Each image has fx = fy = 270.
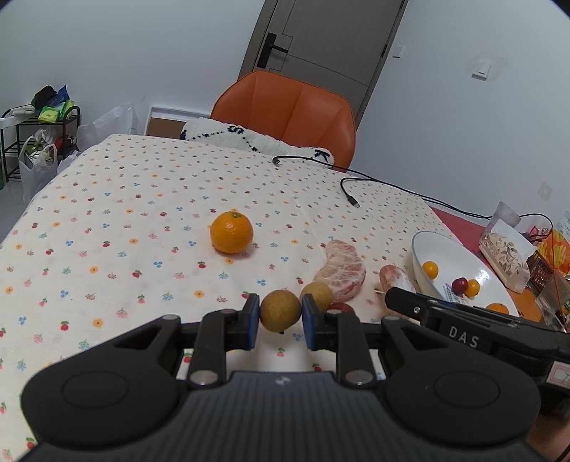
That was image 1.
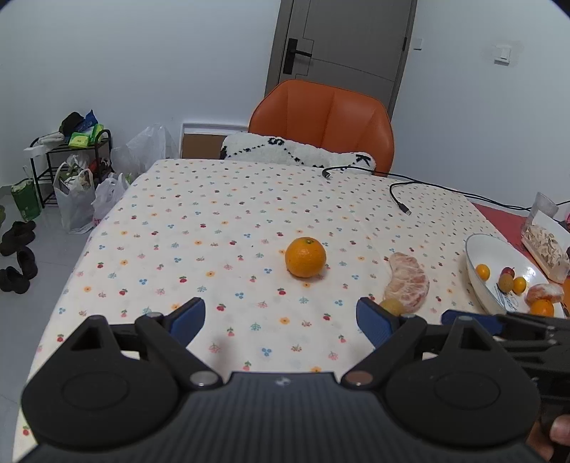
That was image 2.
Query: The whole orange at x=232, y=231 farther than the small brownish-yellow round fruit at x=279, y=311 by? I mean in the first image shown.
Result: About 86 mm
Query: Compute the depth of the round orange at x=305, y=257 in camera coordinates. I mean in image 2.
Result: About 238 mm
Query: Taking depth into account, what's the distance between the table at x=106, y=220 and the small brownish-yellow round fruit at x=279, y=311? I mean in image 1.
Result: About 194 mm
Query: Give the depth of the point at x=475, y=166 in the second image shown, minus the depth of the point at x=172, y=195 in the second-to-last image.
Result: 678 mm
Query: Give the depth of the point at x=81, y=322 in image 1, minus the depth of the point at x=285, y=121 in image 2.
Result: -693 mm
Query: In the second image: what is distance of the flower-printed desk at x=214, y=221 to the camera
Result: About 304 mm
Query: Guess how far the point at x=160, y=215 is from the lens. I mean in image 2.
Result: About 297 mm
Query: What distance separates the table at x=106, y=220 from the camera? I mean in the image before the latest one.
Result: About 216 mm
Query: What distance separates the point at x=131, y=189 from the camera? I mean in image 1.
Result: About 268 mm
